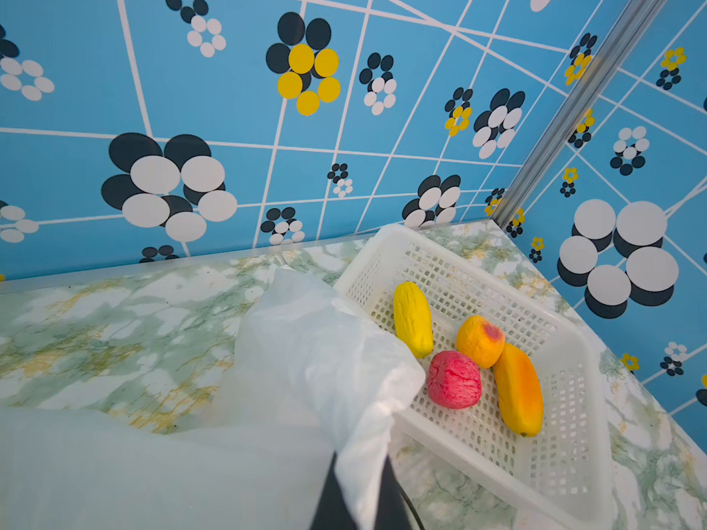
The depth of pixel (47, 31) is 297 millimetres.
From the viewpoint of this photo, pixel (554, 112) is 666 millimetres away.
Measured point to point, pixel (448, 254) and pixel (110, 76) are 472 millimetres apart.
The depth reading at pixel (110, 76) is 338 millimetres.
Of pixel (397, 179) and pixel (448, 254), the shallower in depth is pixel (448, 254).
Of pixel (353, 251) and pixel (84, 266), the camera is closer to pixel (84, 266).
